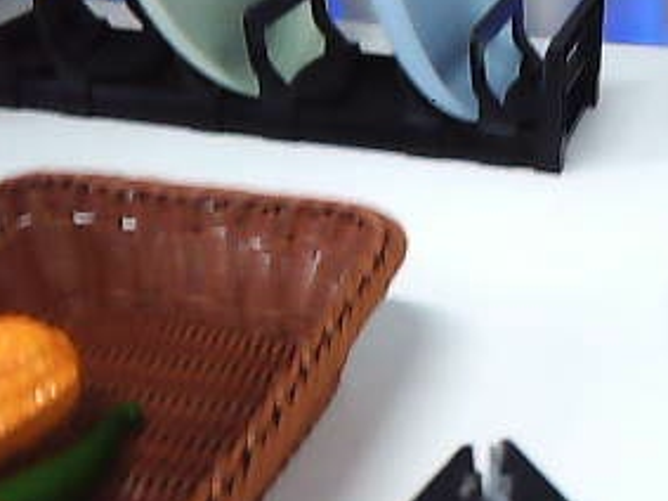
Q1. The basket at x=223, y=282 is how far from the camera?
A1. About 46.6 centimeters.

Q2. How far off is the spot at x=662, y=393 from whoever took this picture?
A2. Looks like 42.5 centimeters.

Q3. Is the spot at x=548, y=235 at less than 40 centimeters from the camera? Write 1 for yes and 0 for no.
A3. 0

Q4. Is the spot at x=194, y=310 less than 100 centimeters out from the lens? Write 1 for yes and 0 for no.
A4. 1

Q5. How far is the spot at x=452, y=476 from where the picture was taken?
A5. Somewhere near 11.8 centimeters.

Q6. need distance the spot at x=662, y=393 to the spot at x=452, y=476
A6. Looks like 33.2 centimeters.

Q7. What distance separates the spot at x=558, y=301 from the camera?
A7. Approximately 49.1 centimeters.

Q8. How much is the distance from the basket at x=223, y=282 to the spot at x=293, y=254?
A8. I'd say 3.6 centimeters.

